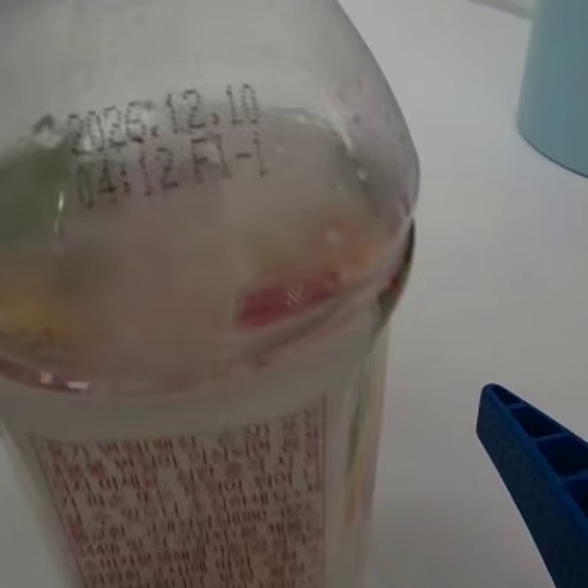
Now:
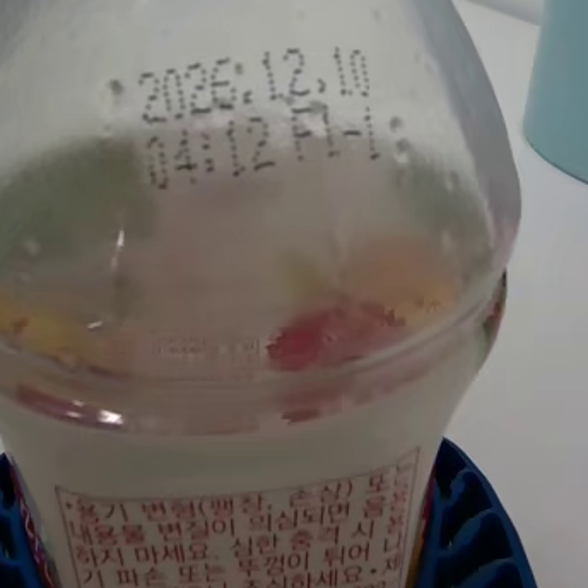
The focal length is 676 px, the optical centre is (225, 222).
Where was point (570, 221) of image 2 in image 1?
[559, 211]
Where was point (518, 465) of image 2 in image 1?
hidden
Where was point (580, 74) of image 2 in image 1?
[568, 67]
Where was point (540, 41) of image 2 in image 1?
[531, 36]
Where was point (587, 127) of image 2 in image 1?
[576, 119]
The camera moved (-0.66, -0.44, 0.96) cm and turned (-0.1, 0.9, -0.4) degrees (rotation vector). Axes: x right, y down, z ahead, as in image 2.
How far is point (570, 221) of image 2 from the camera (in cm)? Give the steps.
Same point in image 1: (559, 211)
Lens distortion: small
Corrected for the turn = (559, 211) rotated by (0.1, -0.9, 0.4) degrees = (546, 212)
Disparity in x = 546 - 570 = -24 px
Pixels from centre = 546 - 225 = 321 px
Depth = (focal length · move right - pixels from centre · move ahead) / disparity = (676 · (-0.66) - 321 · 0.96) / (-24) = (-446.16 - 308.16) / (-24) = -754.32 / (-24) = 31.4 cm
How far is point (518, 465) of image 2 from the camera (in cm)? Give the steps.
Same point in image 1: hidden, so can't triangulate
Depth by eye ≈ 21.1 cm
